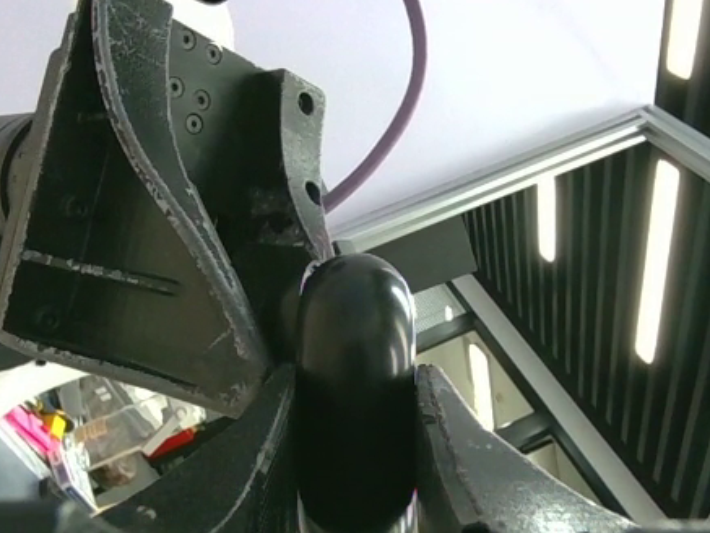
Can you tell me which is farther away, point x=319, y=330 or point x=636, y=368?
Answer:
point x=636, y=368
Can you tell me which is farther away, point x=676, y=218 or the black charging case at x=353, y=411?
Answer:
point x=676, y=218
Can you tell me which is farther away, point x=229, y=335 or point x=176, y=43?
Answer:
point x=176, y=43
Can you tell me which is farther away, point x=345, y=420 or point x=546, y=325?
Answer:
point x=546, y=325
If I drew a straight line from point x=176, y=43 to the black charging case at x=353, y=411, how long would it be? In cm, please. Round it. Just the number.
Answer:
13
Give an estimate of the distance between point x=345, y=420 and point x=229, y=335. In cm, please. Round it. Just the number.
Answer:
4
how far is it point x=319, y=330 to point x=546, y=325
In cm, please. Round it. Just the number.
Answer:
453
